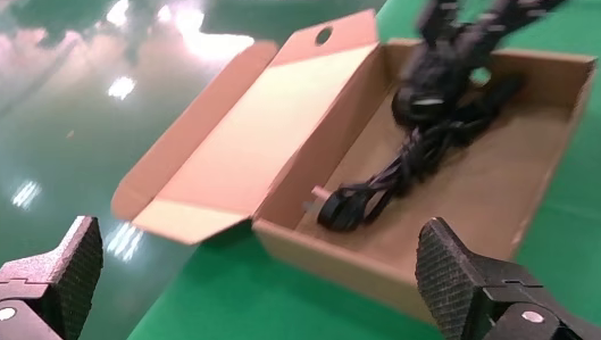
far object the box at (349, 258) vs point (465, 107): point (465, 107)
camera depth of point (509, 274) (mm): 133
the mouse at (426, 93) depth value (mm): 423
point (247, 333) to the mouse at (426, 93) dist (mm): 242
